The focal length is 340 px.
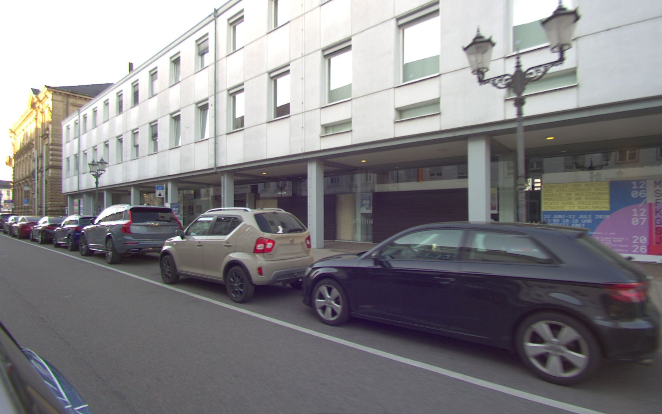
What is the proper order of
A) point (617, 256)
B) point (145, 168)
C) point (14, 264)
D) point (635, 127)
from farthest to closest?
point (145, 168)
point (14, 264)
point (635, 127)
point (617, 256)

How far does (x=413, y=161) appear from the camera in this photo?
545 inches

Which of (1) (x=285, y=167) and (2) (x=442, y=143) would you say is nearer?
(2) (x=442, y=143)

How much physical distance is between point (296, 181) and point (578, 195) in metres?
12.8

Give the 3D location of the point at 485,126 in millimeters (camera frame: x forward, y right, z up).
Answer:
(9091, 4216, 2045)

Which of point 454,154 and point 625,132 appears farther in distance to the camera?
point 454,154

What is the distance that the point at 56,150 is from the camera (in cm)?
4478

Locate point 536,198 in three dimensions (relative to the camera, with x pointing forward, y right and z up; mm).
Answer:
(19079, 11679, 398)

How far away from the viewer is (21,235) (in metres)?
20.8

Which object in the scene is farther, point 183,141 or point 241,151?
point 183,141

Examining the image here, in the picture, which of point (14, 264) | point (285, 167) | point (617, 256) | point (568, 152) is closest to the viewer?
point (617, 256)

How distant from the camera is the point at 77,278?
7.95m

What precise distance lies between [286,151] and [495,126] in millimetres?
7953

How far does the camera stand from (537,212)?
52.0ft

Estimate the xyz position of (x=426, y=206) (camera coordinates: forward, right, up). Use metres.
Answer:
(13.28, 3.88, -0.04)

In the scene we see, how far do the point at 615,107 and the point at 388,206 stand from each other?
8.21 metres

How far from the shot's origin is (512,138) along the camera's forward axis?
32.6 ft

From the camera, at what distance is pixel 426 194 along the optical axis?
43.6ft

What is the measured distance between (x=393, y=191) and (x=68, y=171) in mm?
39527

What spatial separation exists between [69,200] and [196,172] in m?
29.3

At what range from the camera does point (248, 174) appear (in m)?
18.2

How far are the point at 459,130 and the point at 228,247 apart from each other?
7.08 metres

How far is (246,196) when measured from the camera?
20.4m
